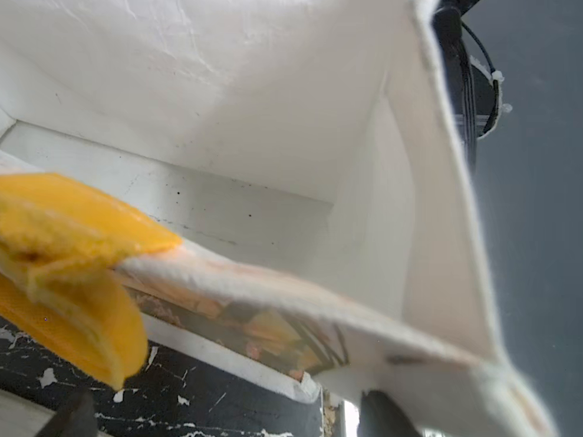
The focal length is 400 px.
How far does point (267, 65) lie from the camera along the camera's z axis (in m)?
0.18

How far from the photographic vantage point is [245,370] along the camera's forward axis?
0.887 feet

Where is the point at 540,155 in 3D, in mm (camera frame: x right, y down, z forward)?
(203, -51, 365)

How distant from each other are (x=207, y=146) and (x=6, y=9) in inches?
5.11

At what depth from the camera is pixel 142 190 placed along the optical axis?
0.28 metres

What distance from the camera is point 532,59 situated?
1.335 ft

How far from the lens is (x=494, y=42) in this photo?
412 mm

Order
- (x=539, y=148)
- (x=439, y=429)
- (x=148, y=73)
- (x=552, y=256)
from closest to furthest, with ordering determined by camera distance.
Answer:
(x=439, y=429), (x=148, y=73), (x=552, y=256), (x=539, y=148)

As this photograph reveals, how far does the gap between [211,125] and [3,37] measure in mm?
127

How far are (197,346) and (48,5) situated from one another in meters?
0.21

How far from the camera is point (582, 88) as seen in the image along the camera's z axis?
39.8 centimetres

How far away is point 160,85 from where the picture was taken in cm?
20.2

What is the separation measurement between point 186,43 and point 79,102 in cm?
11.6

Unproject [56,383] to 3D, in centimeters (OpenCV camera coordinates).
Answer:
(-15.9, 10.4, 25.2)

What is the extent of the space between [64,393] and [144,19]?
228 millimetres

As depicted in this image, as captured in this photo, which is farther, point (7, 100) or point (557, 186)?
point (557, 186)

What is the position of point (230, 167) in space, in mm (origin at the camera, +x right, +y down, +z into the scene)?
(-45, -34, 275)

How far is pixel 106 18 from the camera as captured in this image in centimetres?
16.6

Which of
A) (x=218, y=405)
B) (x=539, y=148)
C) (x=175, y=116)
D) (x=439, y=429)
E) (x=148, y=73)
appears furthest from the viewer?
(x=539, y=148)

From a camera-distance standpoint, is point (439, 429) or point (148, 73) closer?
point (439, 429)

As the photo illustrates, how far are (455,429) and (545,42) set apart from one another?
1.459 feet

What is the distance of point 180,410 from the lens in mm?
258

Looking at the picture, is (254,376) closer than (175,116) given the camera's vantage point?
No
